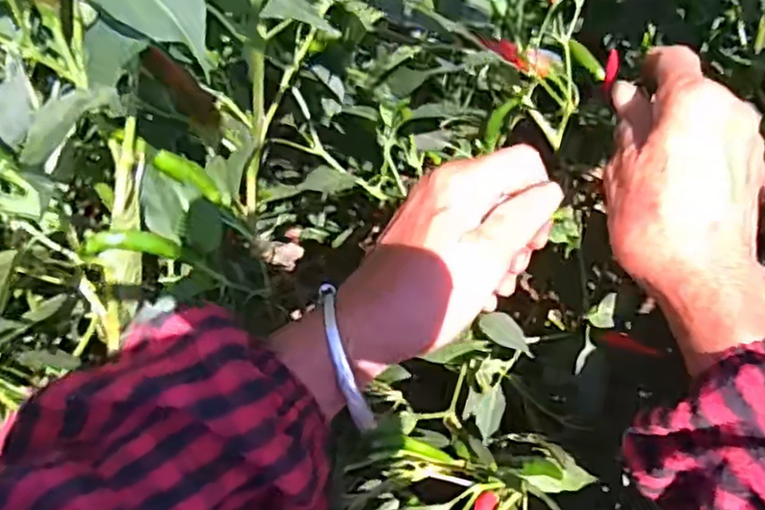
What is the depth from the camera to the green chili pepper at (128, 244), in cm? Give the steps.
Opposite edges: (85, 241), (181, 247)
Actual span across the view: about 3.5 cm
Apparent span = sqrt((181 - 85)^2 + (247 - 241)^2) = 96 px
Focal length: about 700 px
Depth = focal length * actual span / apparent span = 700 * 3.5 / 96 = 25.5 cm
